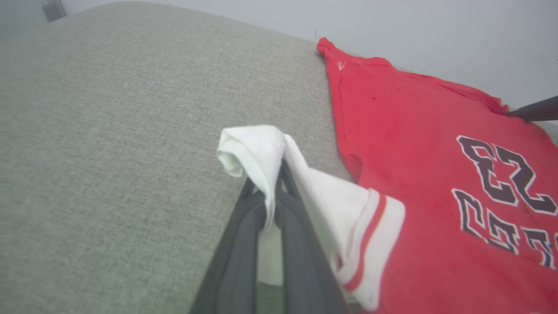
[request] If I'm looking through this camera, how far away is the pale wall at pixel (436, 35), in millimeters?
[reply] Its depth is about 480 millimeters.
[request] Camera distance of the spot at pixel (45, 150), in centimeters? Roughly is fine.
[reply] The spot at pixel (45, 150) sits about 13 centimeters away.
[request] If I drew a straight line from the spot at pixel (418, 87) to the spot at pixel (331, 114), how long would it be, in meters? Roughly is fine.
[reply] 0.17 meters
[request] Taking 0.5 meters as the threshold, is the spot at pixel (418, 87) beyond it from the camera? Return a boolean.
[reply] False
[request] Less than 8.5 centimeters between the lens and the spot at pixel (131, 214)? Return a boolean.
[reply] False
